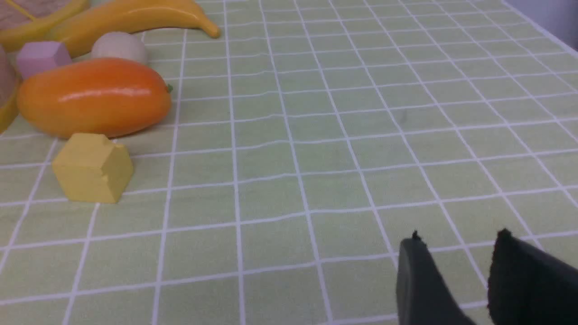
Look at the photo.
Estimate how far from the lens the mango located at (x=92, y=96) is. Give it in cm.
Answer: 30.8 cm
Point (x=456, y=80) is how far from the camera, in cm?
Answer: 40.8 cm
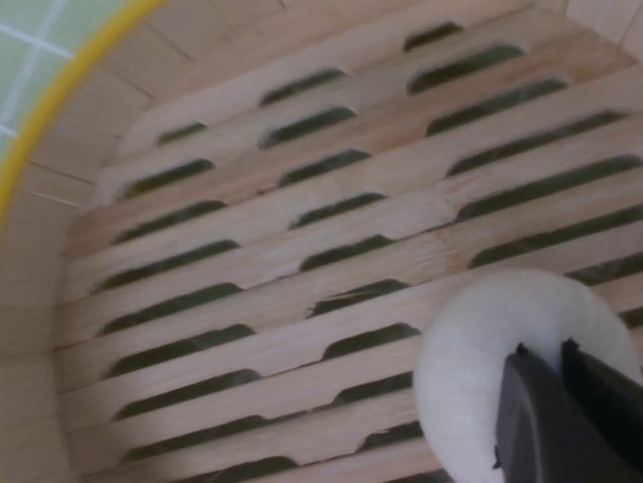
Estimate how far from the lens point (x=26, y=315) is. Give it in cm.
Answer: 18.7 cm
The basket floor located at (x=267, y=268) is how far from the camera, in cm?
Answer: 18.9 cm
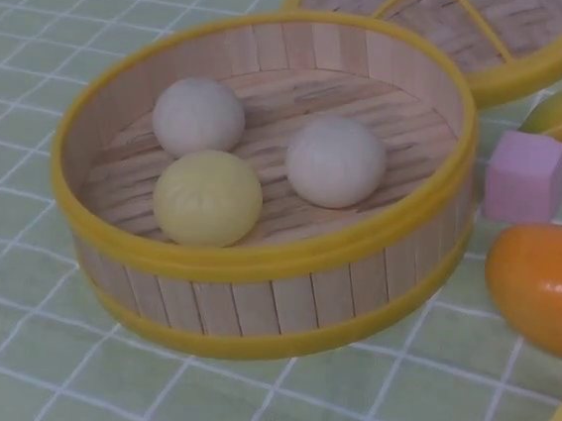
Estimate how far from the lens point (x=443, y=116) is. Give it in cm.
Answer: 51.0 cm
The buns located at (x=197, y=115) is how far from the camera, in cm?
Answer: 49.5 cm
